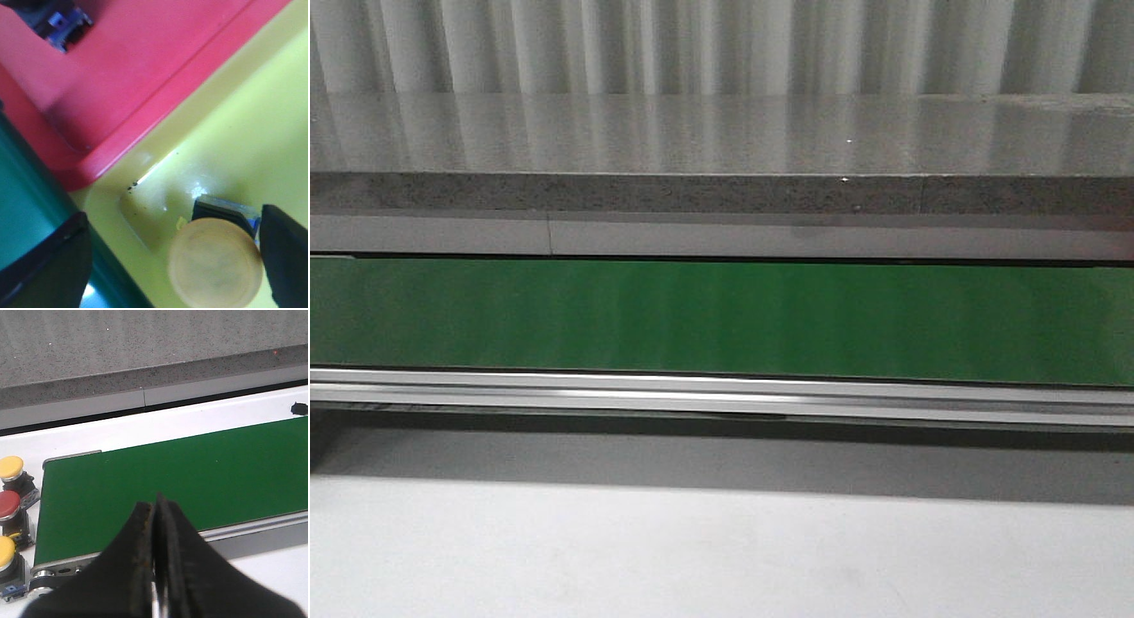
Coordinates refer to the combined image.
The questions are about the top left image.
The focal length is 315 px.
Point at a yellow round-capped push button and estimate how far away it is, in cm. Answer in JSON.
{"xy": [215, 262], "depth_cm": 11.2}
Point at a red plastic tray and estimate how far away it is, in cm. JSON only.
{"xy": [154, 71], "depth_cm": 20.8}
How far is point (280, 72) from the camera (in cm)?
19.7
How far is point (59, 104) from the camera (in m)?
0.218
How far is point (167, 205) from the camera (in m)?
0.203
